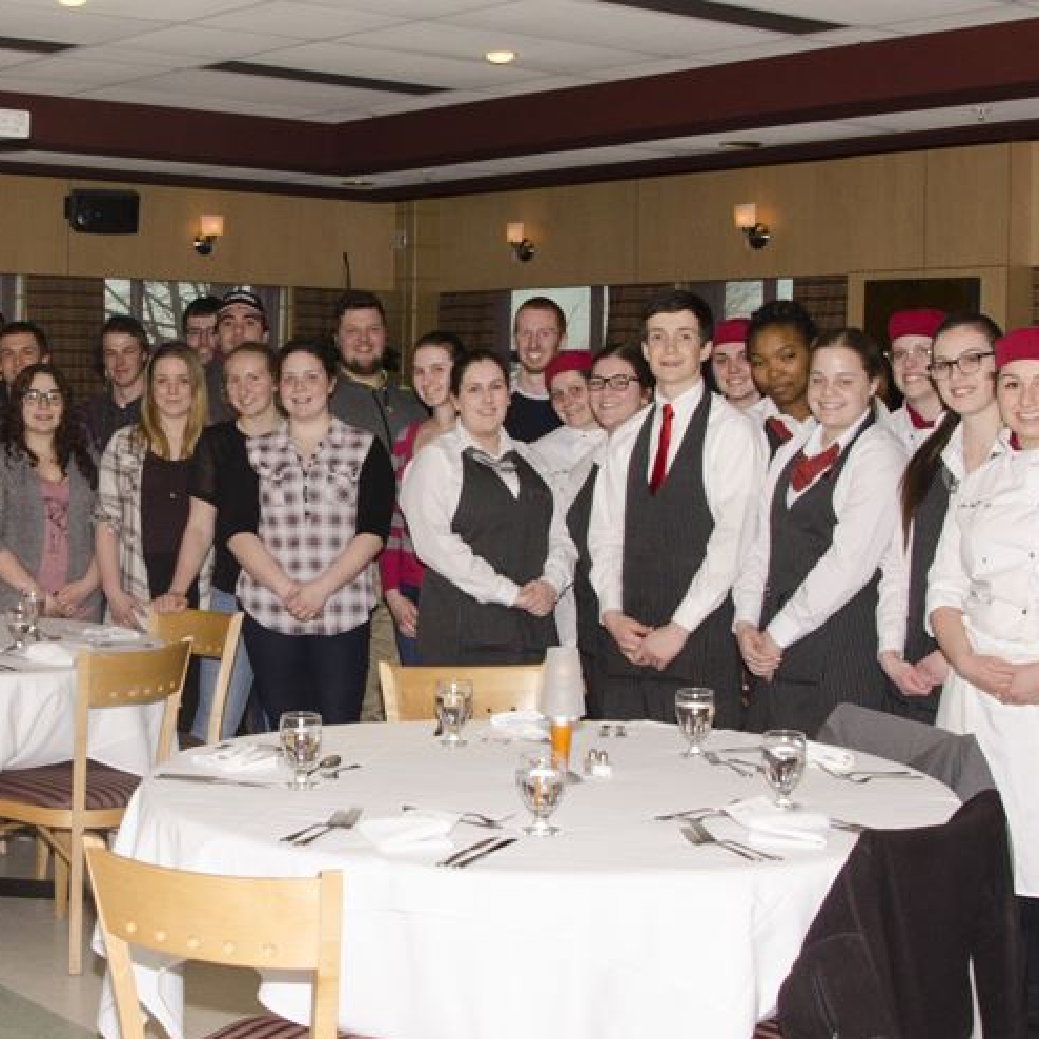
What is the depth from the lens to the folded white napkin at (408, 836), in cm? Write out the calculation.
Edges: (357, 831), (457, 824)
Actual span across the view ≈ 15.4 cm
Apparent span = √((457 − 357)² + (831 − 824)²) = 100 px
Focal length ≈ 2050 px
Depth = focal length × actual span ÷ apparent span = 2050 × 15.4 ÷ 100 = 315.7 cm
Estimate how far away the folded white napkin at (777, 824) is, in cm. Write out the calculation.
Edges: (724, 814), (834, 829)
Actual span across the view ≈ 17.4 cm
Apparent span = √((834 − 724)² + (829 − 814)²) = 111 px
Depth = focal length × actual span ÷ apparent span = 2050 × 17.4 ÷ 111 = 321.4 cm
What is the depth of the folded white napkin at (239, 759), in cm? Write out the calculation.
Edges: (189, 766), (279, 752)
Actual span across the view ≈ 16.7 cm
Apparent span = √((279 − 189)² + (766 − 752)²) = 91 px
Depth = focal length × actual span ÷ apparent span = 2050 × 16.7 ÷ 91 = 376.2 cm
